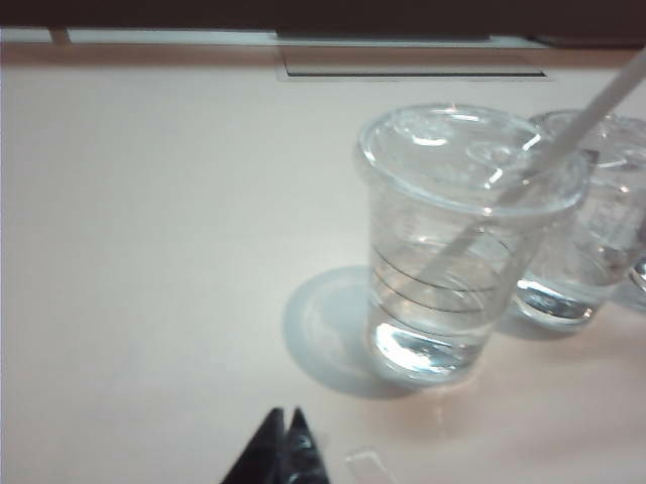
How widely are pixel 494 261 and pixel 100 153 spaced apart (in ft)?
1.240

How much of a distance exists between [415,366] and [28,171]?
36.2cm

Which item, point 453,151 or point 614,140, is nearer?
point 453,151

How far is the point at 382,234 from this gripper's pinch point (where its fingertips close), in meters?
0.119

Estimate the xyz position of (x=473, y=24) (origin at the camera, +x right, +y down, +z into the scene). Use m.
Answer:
(0.231, -0.355, 0.747)

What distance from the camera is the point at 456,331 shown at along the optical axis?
0.719 feet

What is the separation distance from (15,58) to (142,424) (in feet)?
1.972

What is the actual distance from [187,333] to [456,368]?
15.3 centimetres

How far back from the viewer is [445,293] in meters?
0.202

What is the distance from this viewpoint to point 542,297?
279 mm

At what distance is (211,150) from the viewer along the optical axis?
0.443 m

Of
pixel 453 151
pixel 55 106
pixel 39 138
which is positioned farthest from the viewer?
pixel 55 106

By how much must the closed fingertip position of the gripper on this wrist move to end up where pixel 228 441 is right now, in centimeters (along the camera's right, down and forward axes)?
(-4.0, 5.7, 12.5)

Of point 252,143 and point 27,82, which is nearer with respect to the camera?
point 252,143

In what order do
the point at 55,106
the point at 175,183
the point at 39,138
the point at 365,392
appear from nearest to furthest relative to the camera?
the point at 365,392
the point at 175,183
the point at 39,138
the point at 55,106

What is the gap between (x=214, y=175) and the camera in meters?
0.408

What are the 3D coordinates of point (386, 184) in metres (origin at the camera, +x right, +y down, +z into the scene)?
(0.021, -0.023, 0.177)

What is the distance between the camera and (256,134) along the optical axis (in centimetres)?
47.6

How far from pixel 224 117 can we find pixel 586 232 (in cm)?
38.7

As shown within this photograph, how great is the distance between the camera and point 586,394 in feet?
0.822

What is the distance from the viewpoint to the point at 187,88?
0.563 meters

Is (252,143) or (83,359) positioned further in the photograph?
(252,143)

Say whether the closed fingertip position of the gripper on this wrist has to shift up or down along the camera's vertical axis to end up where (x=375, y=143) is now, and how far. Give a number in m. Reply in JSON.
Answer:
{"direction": "up", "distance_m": 0.080}

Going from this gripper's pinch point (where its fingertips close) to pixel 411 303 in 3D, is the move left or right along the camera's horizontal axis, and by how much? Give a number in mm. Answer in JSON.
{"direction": "right", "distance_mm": 46}

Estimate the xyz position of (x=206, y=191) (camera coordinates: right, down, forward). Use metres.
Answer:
(-0.106, -0.044, 0.388)

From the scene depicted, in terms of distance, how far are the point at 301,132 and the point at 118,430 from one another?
342mm

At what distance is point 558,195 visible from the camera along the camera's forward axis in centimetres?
17.6
